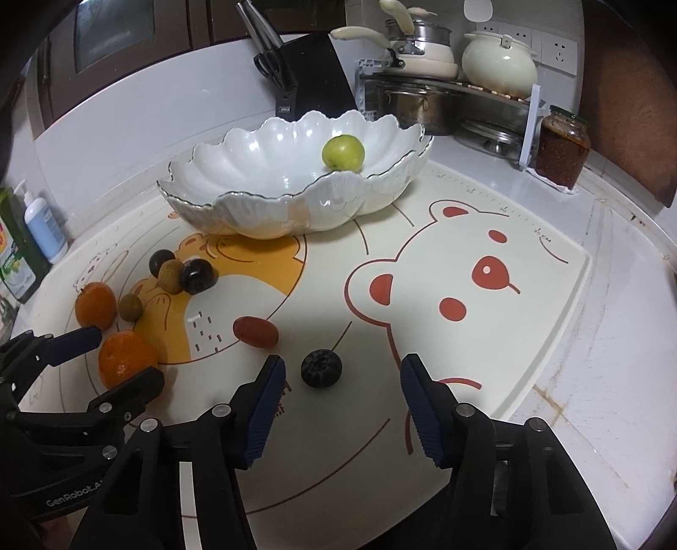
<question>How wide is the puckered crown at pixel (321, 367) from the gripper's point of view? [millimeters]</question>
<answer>The true width of the puckered crown at pixel (321, 367) is 21 millimeters.</answer>
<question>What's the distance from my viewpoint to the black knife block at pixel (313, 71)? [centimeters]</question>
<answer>The black knife block at pixel (313, 71) has a depth from the camera of 34.3 centimeters.</answer>
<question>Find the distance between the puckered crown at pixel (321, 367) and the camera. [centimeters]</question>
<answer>The puckered crown at pixel (321, 367) appears at a camera distance of 12.7 centimeters.</answer>
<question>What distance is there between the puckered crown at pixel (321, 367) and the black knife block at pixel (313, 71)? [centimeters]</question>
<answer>The Euclidean distance from the puckered crown at pixel (321, 367) to the black knife block at pixel (313, 71) measures 48.3 centimeters.</answer>
